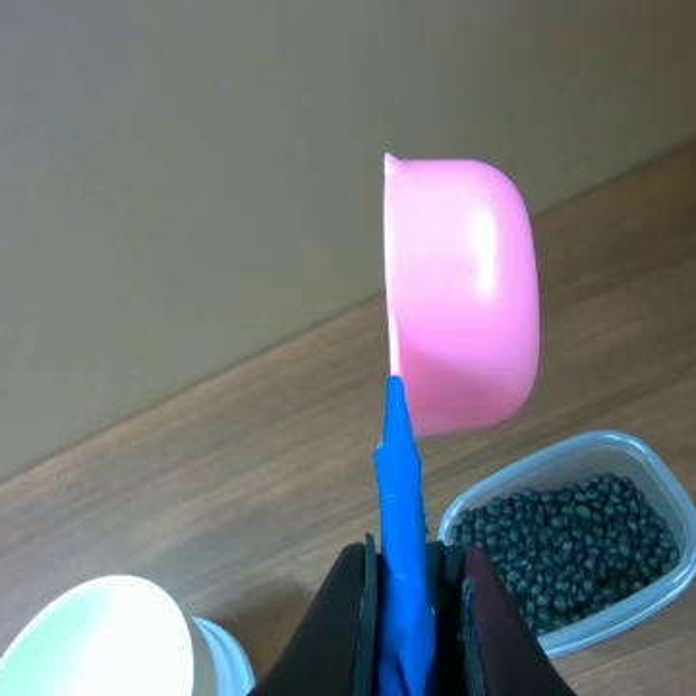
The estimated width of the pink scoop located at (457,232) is 1.2 in.
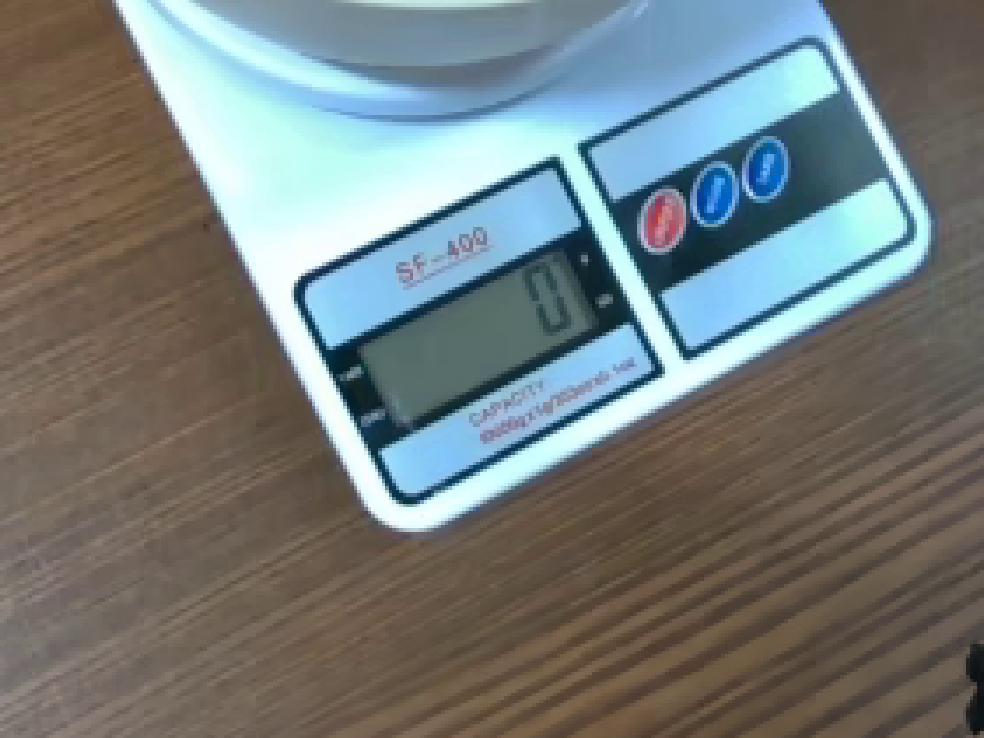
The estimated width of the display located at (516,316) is 0.8 in.
